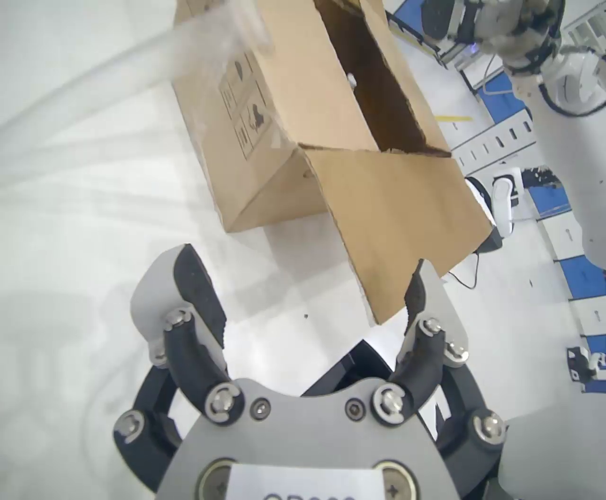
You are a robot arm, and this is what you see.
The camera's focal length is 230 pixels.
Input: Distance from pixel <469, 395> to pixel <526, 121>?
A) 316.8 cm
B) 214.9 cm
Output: A
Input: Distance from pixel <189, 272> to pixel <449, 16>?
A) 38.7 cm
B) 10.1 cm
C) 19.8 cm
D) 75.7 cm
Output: A
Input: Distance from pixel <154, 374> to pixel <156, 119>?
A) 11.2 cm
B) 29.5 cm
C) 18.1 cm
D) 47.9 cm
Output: B
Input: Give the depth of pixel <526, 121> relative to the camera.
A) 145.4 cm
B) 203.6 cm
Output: B
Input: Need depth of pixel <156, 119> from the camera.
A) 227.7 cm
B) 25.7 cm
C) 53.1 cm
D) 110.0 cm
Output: B
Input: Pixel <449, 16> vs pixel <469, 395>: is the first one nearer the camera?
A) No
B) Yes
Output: A
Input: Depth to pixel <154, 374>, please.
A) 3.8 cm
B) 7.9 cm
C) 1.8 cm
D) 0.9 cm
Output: B
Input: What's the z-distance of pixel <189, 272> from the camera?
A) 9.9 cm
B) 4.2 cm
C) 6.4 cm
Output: A
